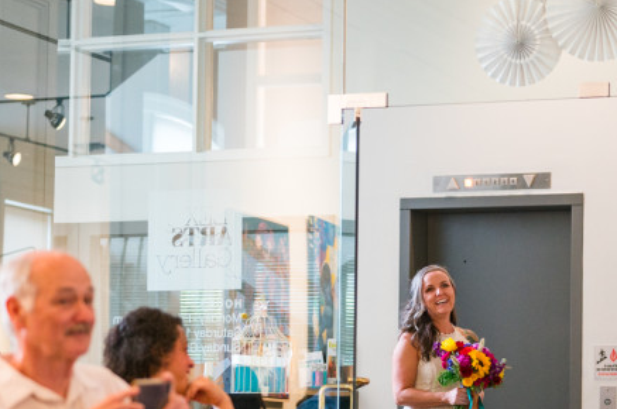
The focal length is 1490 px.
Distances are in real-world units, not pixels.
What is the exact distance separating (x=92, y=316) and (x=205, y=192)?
3179mm

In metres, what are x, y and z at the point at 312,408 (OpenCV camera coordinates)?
(0.02, 0.84, 6.17)

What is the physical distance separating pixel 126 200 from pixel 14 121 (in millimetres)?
829

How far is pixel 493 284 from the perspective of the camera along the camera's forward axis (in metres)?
9.06

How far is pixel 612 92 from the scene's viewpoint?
6000mm

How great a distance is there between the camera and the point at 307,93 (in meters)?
6.53

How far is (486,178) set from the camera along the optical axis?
898 centimetres

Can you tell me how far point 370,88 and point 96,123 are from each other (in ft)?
4.63

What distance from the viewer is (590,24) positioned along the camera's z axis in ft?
20.1

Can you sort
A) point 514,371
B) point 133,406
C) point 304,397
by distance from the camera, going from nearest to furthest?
point 133,406 → point 304,397 → point 514,371

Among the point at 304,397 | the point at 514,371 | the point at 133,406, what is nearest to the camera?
the point at 133,406

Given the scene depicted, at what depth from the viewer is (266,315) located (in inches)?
250

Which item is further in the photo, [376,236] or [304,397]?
[376,236]

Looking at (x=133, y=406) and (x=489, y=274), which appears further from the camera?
(x=489, y=274)

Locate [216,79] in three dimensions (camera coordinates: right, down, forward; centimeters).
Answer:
(-40, -55, 677)

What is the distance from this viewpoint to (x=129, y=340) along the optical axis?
4.21 meters

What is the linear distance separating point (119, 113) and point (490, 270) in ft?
9.81

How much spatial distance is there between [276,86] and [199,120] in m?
0.39

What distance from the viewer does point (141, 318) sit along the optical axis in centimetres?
424

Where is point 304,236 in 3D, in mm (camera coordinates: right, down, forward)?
(-17, 135, 6354)

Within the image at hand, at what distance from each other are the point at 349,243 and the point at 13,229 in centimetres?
188

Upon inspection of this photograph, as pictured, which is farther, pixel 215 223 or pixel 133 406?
pixel 215 223

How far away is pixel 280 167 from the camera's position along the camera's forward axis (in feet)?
21.3
